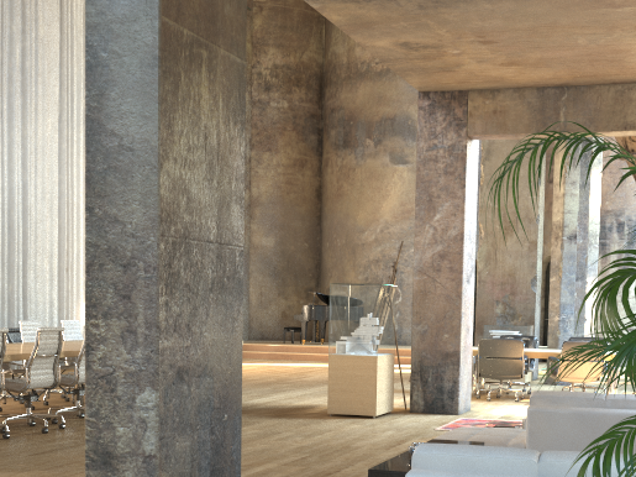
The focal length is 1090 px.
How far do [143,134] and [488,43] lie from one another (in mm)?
5823

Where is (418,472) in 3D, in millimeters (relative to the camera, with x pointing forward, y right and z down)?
(4294, 404, 940)

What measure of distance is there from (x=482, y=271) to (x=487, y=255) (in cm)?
30

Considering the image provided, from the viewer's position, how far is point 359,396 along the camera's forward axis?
12.4 m

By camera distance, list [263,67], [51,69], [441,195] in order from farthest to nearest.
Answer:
[263,67]
[51,69]
[441,195]

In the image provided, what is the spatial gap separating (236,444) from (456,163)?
714 cm

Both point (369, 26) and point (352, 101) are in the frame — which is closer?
point (369, 26)

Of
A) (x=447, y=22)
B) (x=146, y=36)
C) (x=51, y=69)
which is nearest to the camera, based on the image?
(x=146, y=36)

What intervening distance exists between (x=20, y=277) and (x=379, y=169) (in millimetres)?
11111

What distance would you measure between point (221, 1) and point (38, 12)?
14.1 metres

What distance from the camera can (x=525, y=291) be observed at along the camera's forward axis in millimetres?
19652

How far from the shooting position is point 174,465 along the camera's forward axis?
589 centimetres

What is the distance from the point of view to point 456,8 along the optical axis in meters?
9.68

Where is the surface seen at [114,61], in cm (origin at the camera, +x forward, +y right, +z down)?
(593, -106, -91)

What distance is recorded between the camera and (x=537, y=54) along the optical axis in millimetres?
11295

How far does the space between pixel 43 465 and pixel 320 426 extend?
12.2 ft

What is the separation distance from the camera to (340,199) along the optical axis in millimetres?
28322

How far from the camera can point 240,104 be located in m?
6.80

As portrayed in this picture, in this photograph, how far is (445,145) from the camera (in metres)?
13.2

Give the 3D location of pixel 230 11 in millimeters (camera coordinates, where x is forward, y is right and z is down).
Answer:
(6685, -512, -1313)

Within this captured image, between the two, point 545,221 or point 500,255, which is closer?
point 500,255

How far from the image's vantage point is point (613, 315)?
3279 mm

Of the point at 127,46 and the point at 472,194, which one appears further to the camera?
the point at 472,194
